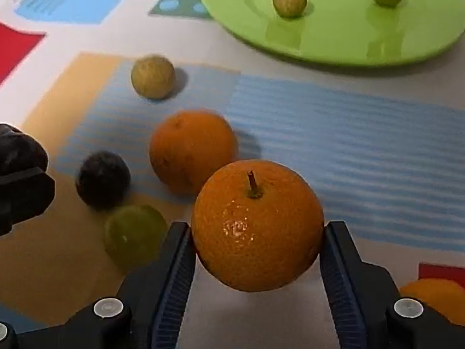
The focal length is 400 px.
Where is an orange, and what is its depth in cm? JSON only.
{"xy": [257, 222], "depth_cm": 10.4}
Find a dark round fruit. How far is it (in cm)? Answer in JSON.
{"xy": [102, 181], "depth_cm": 17.4}
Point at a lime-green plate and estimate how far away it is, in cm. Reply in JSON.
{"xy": [343, 29], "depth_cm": 28.0}
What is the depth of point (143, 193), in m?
0.191
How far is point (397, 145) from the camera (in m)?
0.210
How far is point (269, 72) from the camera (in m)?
0.254
